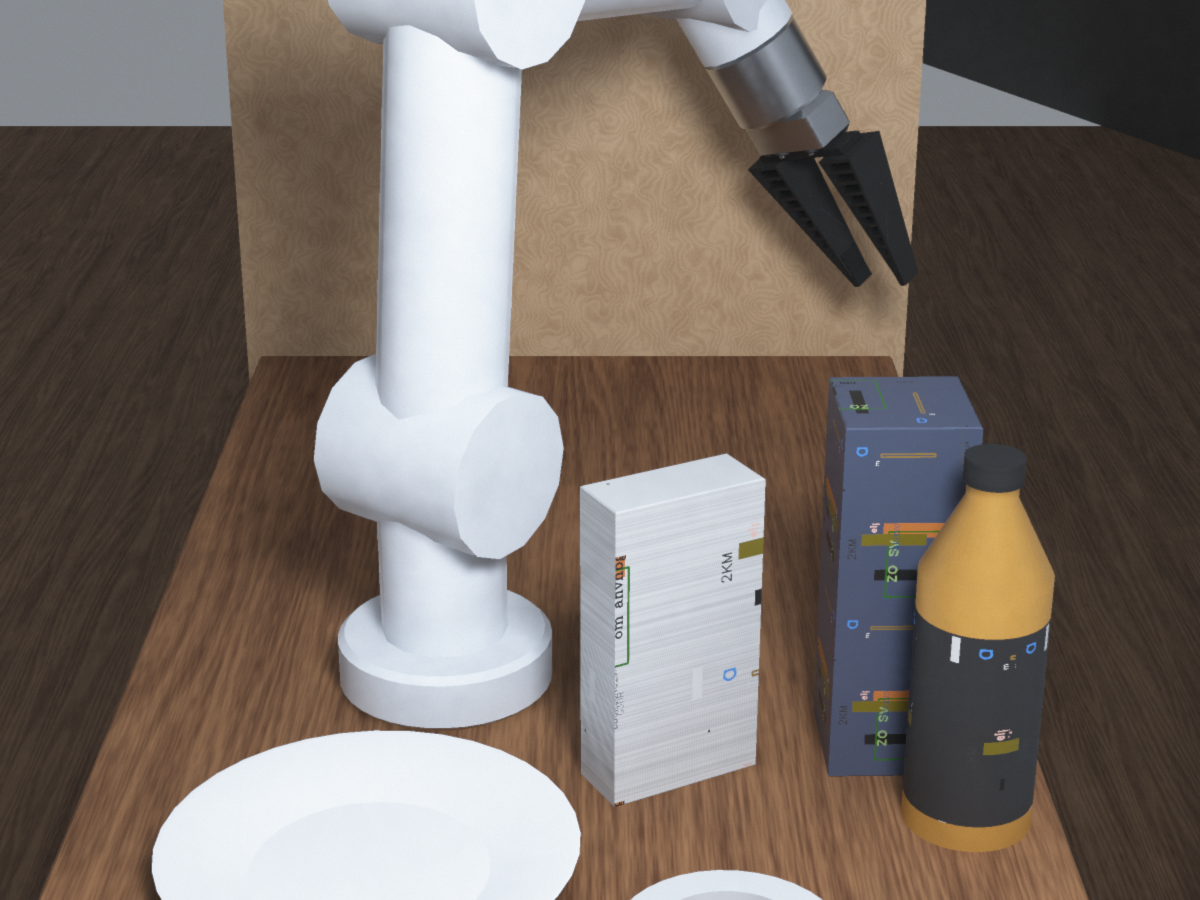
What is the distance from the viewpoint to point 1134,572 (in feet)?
10.329

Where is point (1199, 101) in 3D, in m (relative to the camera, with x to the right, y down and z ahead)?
(1.483, -0.862, 5.205)

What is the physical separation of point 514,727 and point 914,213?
3777mm

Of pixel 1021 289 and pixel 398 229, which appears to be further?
pixel 1021 289

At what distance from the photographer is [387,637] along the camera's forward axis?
3.979 feet

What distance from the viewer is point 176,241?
4.628 m

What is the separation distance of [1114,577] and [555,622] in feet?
6.529

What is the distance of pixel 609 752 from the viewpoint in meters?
1.110

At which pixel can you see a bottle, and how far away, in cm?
(978,665), 103.8 cm

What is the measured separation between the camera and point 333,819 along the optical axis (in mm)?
1101

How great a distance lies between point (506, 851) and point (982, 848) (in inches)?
9.61

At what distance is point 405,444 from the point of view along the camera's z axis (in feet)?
3.742

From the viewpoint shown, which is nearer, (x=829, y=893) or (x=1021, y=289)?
(x=829, y=893)

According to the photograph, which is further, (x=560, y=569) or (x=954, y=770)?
(x=560, y=569)

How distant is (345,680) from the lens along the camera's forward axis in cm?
121.4

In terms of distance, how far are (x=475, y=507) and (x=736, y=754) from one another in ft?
0.643

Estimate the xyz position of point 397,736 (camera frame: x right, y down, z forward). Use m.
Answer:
(-0.110, 0.156, 1.147)

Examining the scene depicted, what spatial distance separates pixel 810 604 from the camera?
4.371 feet
